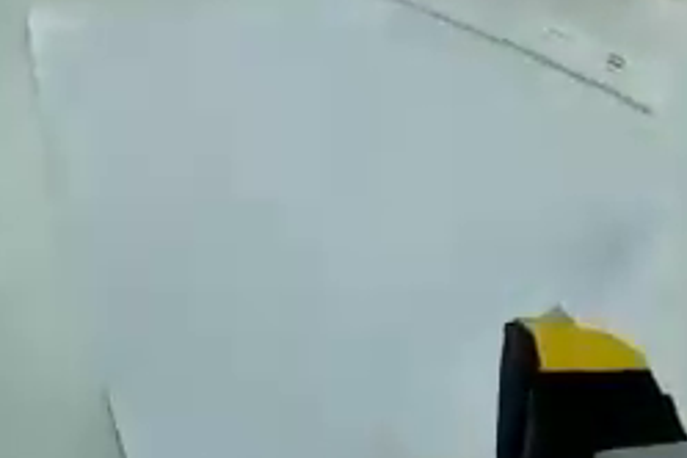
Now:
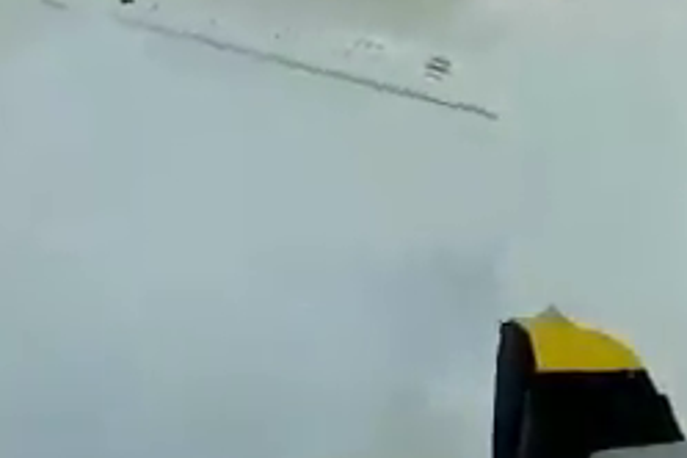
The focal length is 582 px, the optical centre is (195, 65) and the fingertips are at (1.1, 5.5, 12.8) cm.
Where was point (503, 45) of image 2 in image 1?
[667, 47]
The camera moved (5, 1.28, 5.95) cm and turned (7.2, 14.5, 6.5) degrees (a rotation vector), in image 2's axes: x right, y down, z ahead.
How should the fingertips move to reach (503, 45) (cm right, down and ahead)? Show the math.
In image 1: (667, 47)
Lens distortion: too large to triangulate
Depth: about 31.8 cm
Right of the camera: about 18.7 cm
Down from the camera: about -1.2 cm
Offset = (right, down, depth) - fingertips = (18.7, -1.2, 31.8) - (1.1, 5.5, 12.8) = (17.6, -6.7, 19.0) cm
Would closing now pinch that exact spot? no
